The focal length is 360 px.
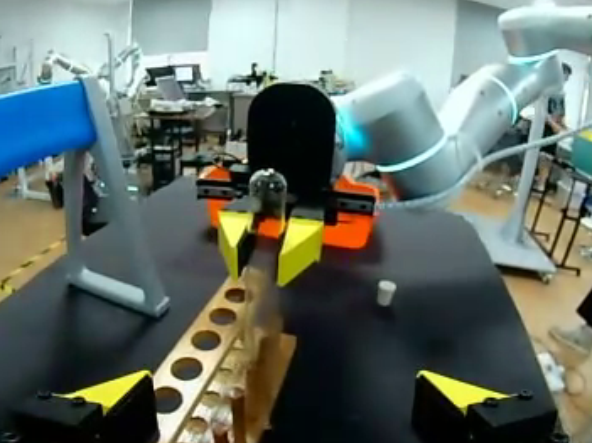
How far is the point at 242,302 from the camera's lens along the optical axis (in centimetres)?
28.9

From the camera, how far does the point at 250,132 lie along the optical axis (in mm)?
270

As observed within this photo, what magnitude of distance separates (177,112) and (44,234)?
4.342ft

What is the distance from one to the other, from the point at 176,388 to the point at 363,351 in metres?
0.220

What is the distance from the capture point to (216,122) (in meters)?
4.443

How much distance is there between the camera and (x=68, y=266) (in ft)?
1.352

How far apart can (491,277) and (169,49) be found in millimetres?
6114

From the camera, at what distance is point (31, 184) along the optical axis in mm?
3051

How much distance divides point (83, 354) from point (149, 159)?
2.654 metres

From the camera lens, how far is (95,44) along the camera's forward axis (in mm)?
4603

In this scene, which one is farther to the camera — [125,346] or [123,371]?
[125,346]

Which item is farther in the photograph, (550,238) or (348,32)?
(348,32)

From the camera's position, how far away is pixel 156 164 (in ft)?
8.122

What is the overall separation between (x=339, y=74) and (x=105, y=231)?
4805mm

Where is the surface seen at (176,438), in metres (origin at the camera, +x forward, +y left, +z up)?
(0.169, 0.068, -0.124)

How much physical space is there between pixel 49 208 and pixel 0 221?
19.10 inches

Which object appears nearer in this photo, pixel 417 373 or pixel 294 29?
pixel 417 373

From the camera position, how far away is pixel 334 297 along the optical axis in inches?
17.66

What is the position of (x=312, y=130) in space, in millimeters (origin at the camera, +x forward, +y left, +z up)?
(266, -13, 69)

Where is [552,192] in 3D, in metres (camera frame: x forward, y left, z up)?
(4.007, -3.523, 0.458)

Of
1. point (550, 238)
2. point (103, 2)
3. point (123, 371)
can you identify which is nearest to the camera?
point (123, 371)

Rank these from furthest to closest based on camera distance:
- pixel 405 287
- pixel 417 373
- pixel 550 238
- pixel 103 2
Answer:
pixel 103 2 > pixel 550 238 > pixel 405 287 > pixel 417 373

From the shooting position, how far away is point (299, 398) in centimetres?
29.7
